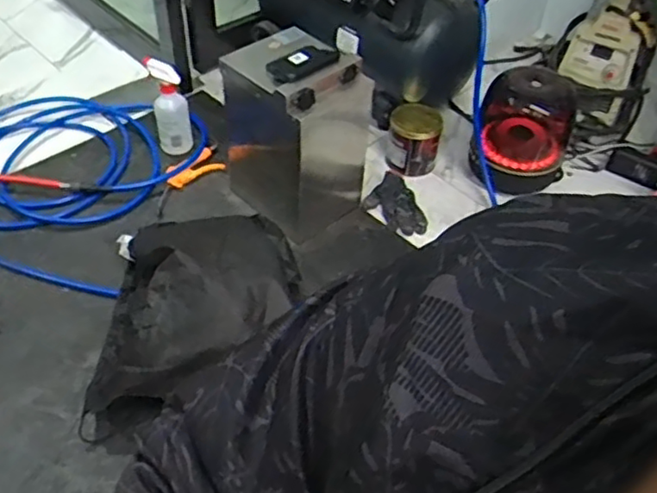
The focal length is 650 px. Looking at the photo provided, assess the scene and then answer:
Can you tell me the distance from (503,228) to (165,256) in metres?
0.808

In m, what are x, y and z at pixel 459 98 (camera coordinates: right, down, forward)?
(0.325, -0.368, 1.617)

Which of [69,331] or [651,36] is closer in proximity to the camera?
[69,331]

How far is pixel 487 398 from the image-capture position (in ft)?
0.749

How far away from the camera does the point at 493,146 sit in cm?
144.1

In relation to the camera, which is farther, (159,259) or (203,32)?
(203,32)

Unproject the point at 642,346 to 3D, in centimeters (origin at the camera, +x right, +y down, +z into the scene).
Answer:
(10.3, 3.3, 21.4)

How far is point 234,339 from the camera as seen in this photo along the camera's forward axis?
3.138 feet

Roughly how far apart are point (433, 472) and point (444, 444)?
0.013 metres

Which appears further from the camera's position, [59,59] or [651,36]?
[59,59]

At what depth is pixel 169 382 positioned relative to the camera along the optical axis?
3.149 ft

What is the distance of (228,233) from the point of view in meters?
1.101

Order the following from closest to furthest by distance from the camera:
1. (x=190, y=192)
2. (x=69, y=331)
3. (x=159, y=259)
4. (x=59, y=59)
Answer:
1. (x=159, y=259)
2. (x=69, y=331)
3. (x=190, y=192)
4. (x=59, y=59)

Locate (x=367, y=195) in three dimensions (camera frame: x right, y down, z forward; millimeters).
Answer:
(85, -111, 1408)

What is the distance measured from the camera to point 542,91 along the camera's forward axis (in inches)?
53.32

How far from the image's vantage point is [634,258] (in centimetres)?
22.3

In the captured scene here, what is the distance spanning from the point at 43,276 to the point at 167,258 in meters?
0.376

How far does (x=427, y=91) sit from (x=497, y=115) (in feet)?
0.580

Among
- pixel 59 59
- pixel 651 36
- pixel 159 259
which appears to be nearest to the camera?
pixel 159 259

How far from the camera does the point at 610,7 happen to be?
1.534m

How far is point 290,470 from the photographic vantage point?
31.2cm

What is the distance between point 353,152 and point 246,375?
3.850 ft

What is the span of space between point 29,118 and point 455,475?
1.521 m
